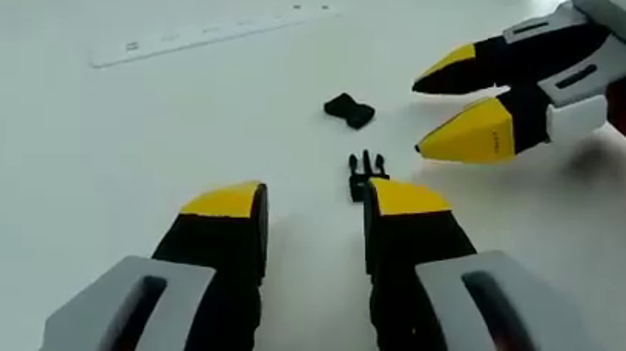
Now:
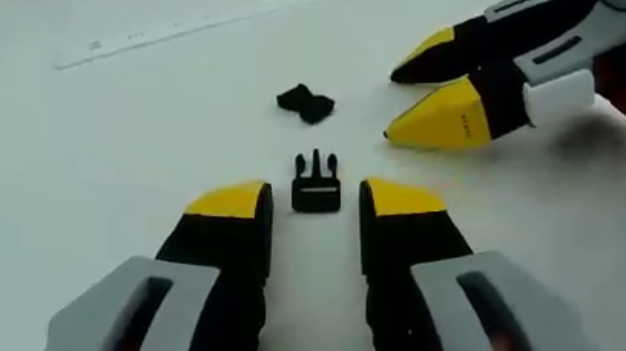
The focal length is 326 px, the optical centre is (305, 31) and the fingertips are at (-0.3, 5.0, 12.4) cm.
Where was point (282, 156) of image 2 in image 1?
[335, 156]
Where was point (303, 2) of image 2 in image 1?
[330, 14]
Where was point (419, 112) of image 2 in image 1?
[453, 128]
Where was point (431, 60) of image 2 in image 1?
[451, 75]
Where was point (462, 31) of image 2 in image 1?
[482, 49]
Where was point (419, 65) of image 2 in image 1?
[440, 78]
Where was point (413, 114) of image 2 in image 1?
[447, 130]
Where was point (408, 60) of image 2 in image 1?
[430, 73]
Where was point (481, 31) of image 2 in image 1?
[500, 51]
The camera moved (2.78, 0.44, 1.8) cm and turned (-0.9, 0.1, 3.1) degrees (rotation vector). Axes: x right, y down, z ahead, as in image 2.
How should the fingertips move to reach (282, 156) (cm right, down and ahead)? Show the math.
Same point in image 1: (335, 156)
Lens distortion: small
Corrected for the turn = (335, 156) rotated by (0.9, -0.1, -3.1) degrees = (341, 148)
Shift in x = 341 − 282 = 59 px
Pixels from centre = 341 − 305 = 36 px
Depth = (focal length × move right − pixels from centre × move ahead) / shift = (326 × 2.78 − 36 × 1.8) / 59 = (906.28 − 64.8) / 59 = 841.48 / 59 = 14.3 cm
Right of the camera ≈ -1.1 cm
Down from the camera ≈ 5.8 cm
From the fingertips = (right, down, depth) − fingertips = (-1.1, 5.8, 14.3) − (-0.3, 5.0, 12.4) = (-0.8, 0.8, 1.9) cm
Between the fingers? no
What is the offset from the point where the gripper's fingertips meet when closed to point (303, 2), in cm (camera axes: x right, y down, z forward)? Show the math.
Same point in image 1: (330, 14)
Lens distortion: small
Corrected for the turn = (330, 14) rotated by (0.9, -0.1, -3.1) degrees = (328, 8)
Shift in x = 328 − 303 = 25 px
Pixels from centre = 328 − 305 = 23 px
Depth = (focal length × move right − pixels from centre × move ahead) / shift = (326 × 2.78 − 23 × 1.8) / 25 = (906.28 − 41.4) / 25 = 864.88 / 25 = 34.6 cm
Right of the camera = (x − centre x) × depth / focal length = (303 − 305) × 34.6 / 326 = -0.2 cm
Down from the camera = (y − centre y) × depth / focal length = (2 − 31) × 34.6 / 326 = -3.1 cm
From the fingertips = (right, down, depth) − fingertips = (-0.2, -3.1, 34.6) − (-0.3, 5.0, 12.4) = (0.1, -8.1, 22.2) cm
Between the fingers? no
